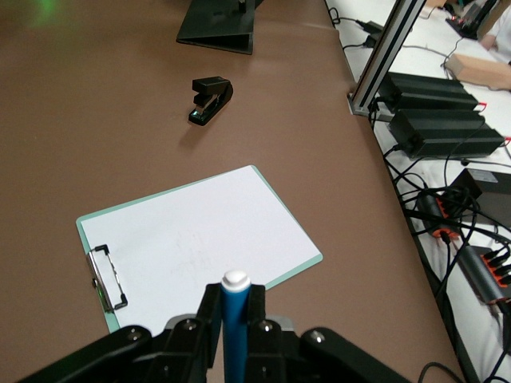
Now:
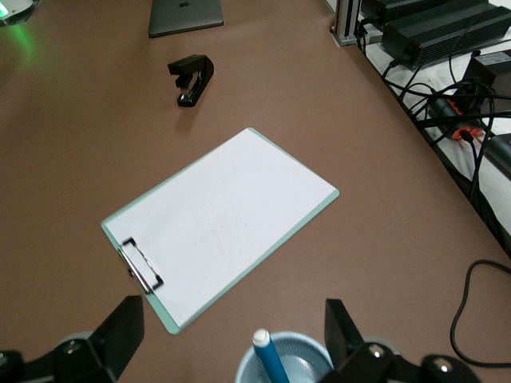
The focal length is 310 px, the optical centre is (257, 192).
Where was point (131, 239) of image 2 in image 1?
[105, 247]
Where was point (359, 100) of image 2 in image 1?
[359, 172]
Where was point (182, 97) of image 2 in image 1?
[194, 113]
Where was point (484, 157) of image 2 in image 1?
[456, 263]
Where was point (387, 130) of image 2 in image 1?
[378, 209]
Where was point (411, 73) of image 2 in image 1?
[409, 161]
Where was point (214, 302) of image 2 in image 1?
hidden
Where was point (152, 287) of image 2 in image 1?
[113, 305]
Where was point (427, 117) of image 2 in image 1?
[415, 209]
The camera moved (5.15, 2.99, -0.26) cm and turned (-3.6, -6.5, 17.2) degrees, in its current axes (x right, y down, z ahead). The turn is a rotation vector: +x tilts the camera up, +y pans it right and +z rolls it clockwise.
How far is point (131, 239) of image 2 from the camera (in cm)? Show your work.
In image 1: (105, 247)
Lens distortion: small
Without the rotation = (105, 247) rotated by (3.6, 6.5, -17.2) degrees = (166, 260)
Disparity in x = 166 − 131 = 35 px
Pixels from centre = 166 − 257 = -91 px
Depth = (focal length × move right − pixels from centre × move ahead) ÷ disparity = (310 × 5.15 − (-91) × (-0.26)) ÷ 35 = (1596.5 − 23.66) ÷ 35 = 1572.84 ÷ 35 = 44.9 cm
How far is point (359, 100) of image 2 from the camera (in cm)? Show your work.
In image 1: (359, 172)
Lens distortion: small
Without the rotation = (359, 172) rotated by (3.6, 6.5, -17.2) degrees = (386, 115)
Disparity in x = 386 − 359 = 27 px
Pixels from centre = 386 − 257 = 129 px
Depth = (focal length × move right − pixels from centre × move ahead) ÷ disparity = (310 × 5.15 − 129 × (-0.26)) ÷ 27 = (1596.5 − (-33.54)) ÷ 27 = 1630.04 ÷ 27 = 60.4 cm
